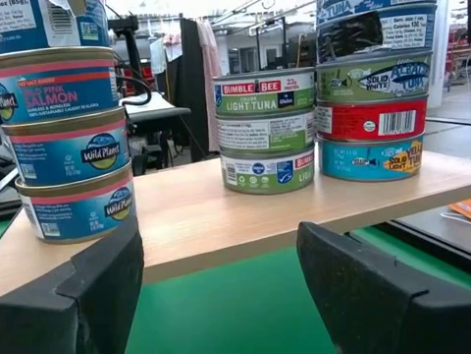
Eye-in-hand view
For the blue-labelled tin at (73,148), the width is 4 centimeters.
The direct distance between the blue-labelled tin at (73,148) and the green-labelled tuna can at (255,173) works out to 14 centimeters.
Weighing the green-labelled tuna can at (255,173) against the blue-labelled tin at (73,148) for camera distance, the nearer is the blue-labelled tin.
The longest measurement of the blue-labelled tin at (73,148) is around 7 centimeters.
